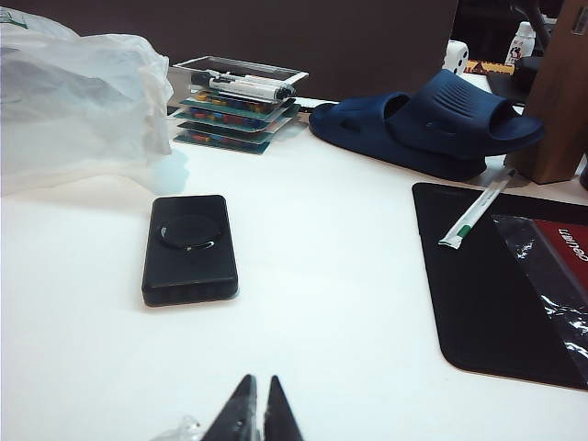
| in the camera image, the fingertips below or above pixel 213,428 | above |
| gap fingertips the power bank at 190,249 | 10 inches |
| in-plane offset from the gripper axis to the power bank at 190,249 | 3 inches left, 5 inches down |
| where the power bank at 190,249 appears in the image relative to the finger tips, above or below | above |
